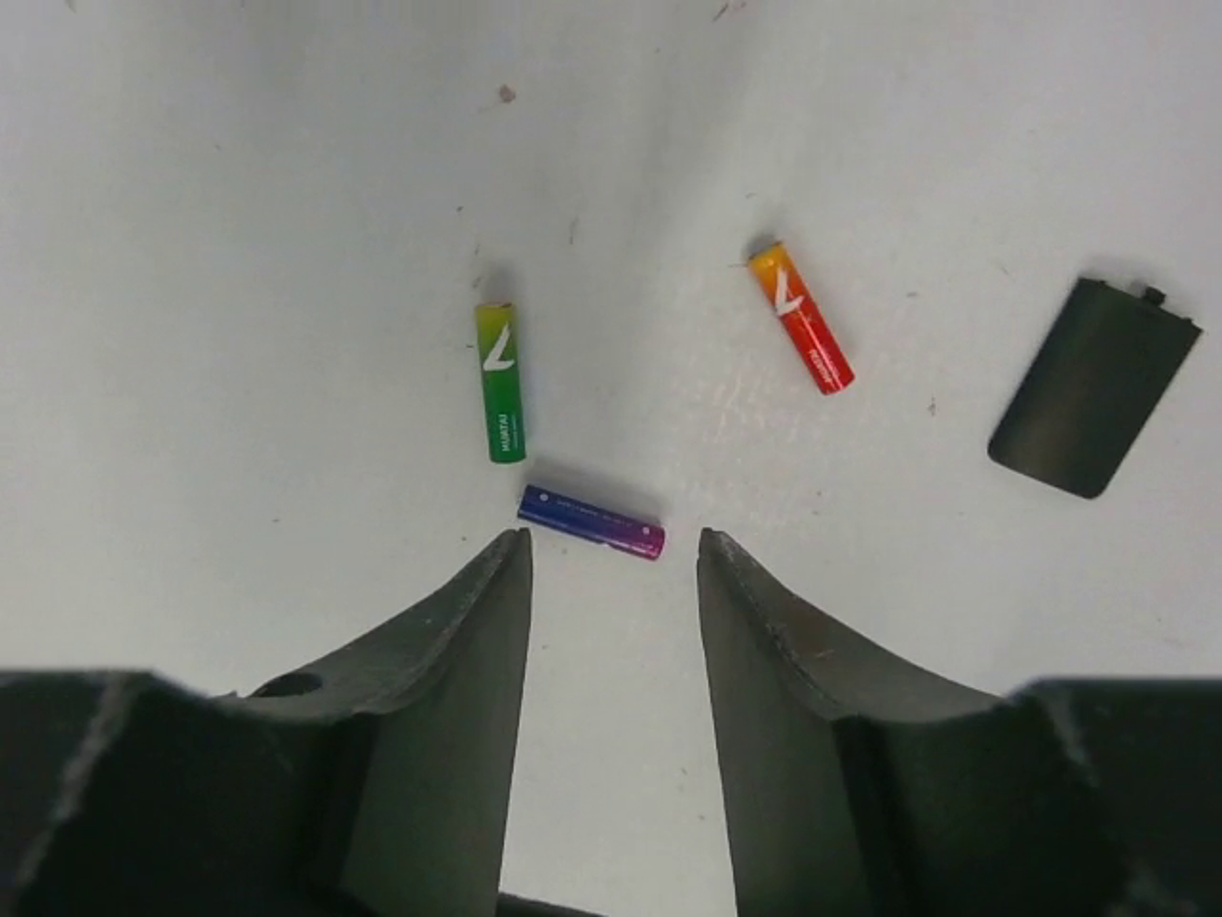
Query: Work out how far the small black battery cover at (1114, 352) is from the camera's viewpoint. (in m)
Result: 0.205 m
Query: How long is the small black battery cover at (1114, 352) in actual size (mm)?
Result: 59 mm
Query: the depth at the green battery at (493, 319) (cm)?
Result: 19.5 cm
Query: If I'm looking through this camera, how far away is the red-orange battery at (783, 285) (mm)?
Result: 194 mm
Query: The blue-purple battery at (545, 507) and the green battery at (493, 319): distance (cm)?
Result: 5.4 cm
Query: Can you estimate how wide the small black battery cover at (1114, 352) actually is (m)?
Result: 0.037 m
